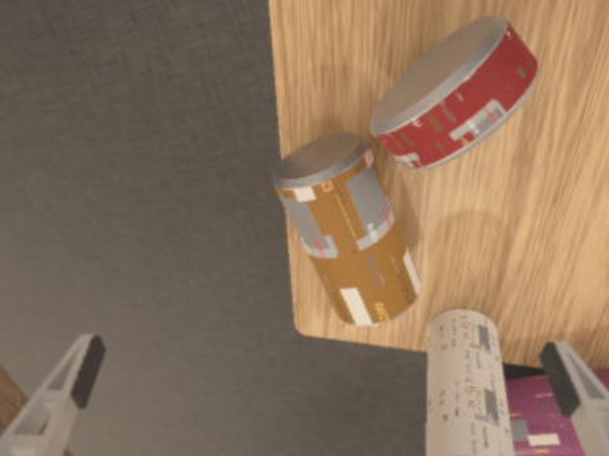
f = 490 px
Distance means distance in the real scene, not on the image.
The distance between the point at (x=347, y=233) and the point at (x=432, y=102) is 10 centimeters.
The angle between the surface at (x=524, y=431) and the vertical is 48°.
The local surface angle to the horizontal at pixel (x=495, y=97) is 32°.
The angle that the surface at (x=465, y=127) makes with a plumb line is 83°.
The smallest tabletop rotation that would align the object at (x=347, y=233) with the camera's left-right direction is 67°.
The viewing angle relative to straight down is 37°.
